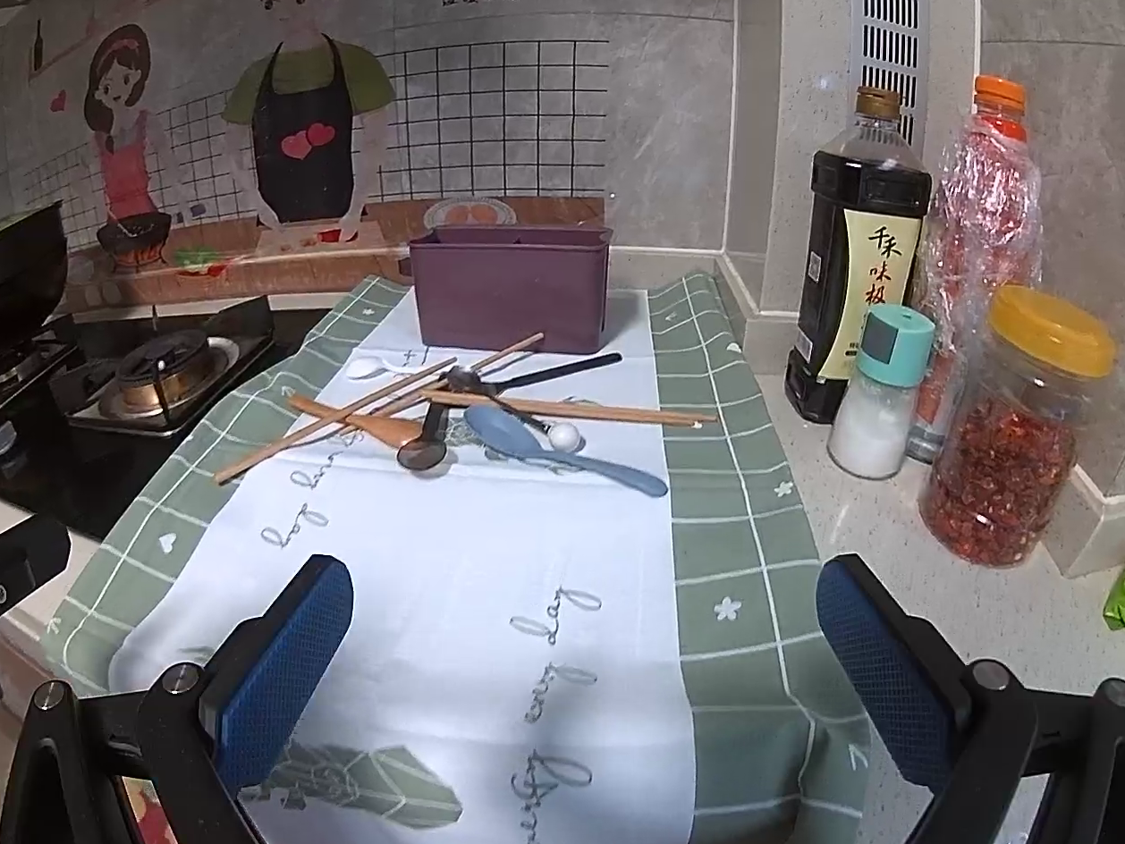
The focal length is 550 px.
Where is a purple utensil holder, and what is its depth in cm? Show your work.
Location: (490, 288)
Opposite edges: (415, 288), (607, 290)
Apparent span = √((607 - 415)² + (290 - 288)²) = 192 px
True span ≈ 18.3 cm
Distance from the camera = focal length × true span / apparent span = 550 × 18.3 / 192 = 52.4 cm
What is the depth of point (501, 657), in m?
0.243
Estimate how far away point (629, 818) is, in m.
0.163
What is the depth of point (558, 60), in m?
0.545
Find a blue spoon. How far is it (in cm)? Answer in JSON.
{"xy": [500, 429], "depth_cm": 39.3}
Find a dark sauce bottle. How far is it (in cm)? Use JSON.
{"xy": [867, 179], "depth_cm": 32.5}
